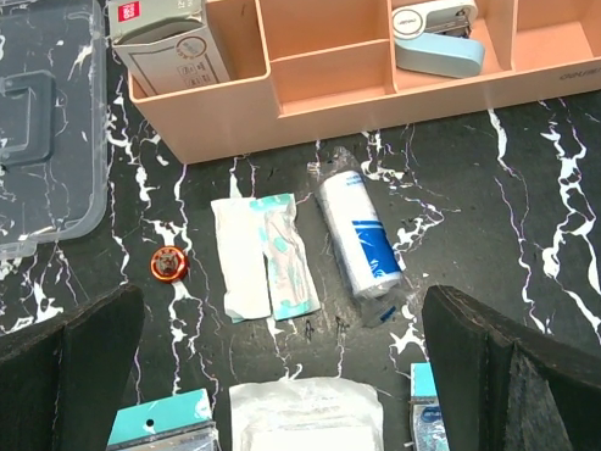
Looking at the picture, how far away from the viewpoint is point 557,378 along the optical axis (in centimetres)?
7.3

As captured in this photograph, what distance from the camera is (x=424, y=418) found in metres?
0.281

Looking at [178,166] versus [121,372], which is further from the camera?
[178,166]

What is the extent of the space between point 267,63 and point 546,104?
21.5 cm

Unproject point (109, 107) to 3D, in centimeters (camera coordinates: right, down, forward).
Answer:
(-15.3, -9.4, 38.8)

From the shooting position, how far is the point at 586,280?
1.030 ft

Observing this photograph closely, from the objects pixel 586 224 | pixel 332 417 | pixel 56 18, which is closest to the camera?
pixel 332 417

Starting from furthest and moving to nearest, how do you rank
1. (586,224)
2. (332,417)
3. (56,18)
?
(56,18), (586,224), (332,417)

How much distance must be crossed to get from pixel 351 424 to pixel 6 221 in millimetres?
294

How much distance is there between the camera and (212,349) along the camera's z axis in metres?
0.323

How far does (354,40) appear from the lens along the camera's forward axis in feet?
1.129

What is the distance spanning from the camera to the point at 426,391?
280 millimetres

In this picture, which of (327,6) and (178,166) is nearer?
(327,6)

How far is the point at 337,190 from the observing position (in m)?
0.320

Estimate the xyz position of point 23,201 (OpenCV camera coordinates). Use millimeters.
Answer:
(-212, -18, 369)

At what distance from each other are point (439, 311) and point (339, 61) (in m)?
0.234

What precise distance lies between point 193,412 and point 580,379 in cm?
27.6

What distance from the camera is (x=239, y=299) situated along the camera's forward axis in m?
0.323

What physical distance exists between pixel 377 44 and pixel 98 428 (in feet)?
0.907

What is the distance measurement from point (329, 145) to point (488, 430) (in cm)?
28.2

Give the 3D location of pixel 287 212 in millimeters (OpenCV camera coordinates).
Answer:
(-9, -9, 338)

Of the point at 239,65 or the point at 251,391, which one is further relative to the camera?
the point at 239,65

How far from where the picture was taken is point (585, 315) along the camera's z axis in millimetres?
307
